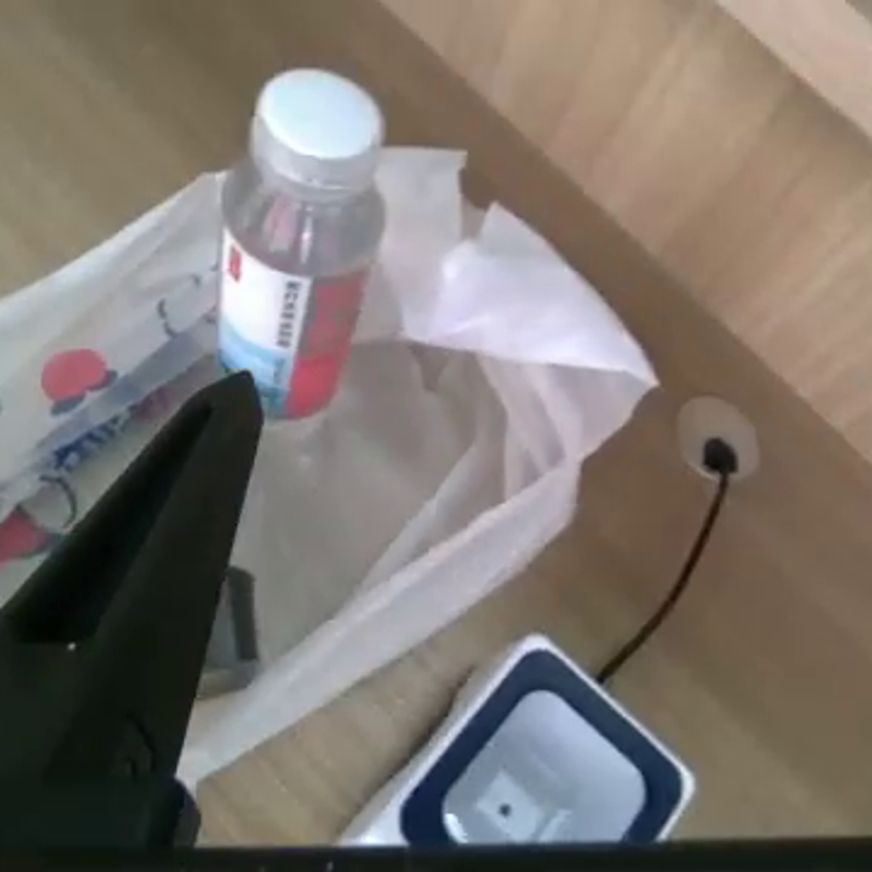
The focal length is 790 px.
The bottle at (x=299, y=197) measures 54 millimeters across.
